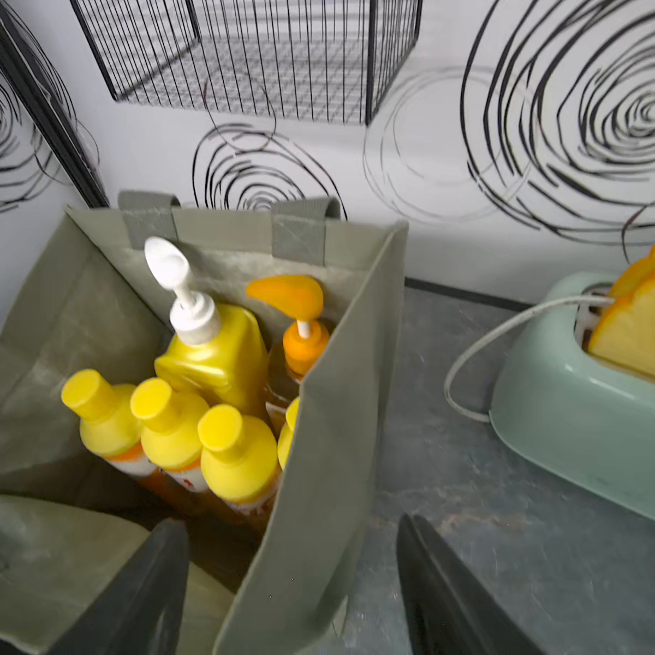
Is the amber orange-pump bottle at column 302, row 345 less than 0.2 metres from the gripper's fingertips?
Yes
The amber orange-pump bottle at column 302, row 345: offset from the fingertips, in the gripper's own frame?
Right 0.006 metres, then down 0.041 metres, then forward 0.167 metres
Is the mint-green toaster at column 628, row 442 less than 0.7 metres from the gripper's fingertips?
Yes
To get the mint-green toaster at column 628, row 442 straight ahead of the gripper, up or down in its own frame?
Down
